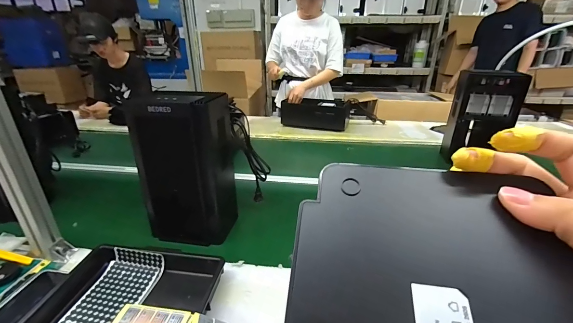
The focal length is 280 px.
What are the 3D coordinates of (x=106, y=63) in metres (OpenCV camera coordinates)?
(-1.152, -0.626, 1.766)

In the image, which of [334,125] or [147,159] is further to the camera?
[334,125]

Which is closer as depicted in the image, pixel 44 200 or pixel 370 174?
pixel 370 174

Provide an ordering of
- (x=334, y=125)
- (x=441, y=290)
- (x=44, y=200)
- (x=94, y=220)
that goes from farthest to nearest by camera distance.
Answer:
(x=334, y=125), (x=94, y=220), (x=44, y=200), (x=441, y=290)

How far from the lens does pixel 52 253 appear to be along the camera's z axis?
2.071 feet

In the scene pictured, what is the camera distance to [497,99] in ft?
3.314

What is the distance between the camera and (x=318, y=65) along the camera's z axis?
159.8cm

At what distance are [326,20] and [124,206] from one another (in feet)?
4.548

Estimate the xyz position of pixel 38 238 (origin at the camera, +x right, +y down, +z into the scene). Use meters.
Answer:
(-0.556, 0.173, 0.620)

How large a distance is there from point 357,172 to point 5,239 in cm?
88.9

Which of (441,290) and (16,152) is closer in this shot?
(441,290)

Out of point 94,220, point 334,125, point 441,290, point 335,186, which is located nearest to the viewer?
point 441,290

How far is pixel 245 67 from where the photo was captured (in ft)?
7.474

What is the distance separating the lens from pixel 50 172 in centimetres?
81.3

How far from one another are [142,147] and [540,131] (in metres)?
0.646

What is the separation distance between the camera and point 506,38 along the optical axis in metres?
2.139

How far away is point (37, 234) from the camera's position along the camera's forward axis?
61.7 centimetres

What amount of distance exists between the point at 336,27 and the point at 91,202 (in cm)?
146.3

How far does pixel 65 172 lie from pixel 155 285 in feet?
1.800

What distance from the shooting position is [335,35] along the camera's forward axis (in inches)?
62.82

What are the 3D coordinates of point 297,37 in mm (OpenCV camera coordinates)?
(65, -716, 1596)

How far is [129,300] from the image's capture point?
1.700 feet

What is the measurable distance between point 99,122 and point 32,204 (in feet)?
4.003
